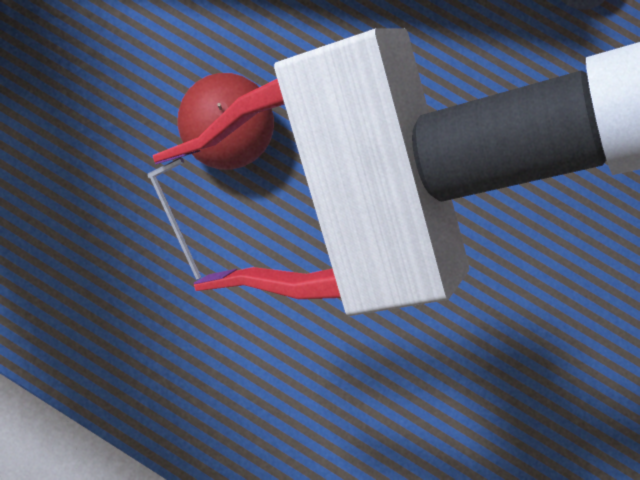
how much behind the surface at (340, 181) is the hex key located at (169, 213)
(A) 6.8 cm (B) 4.8 cm (C) 3.3 cm
A
How far away from the viewer does the surface at (202, 107) sit?
(A) 26.7 cm (B) 57.3 cm (C) 12.4 cm
B
Please report the distance between the lens and the surface at (592, 183).
(A) 63.8 cm (B) 97.1 cm
A
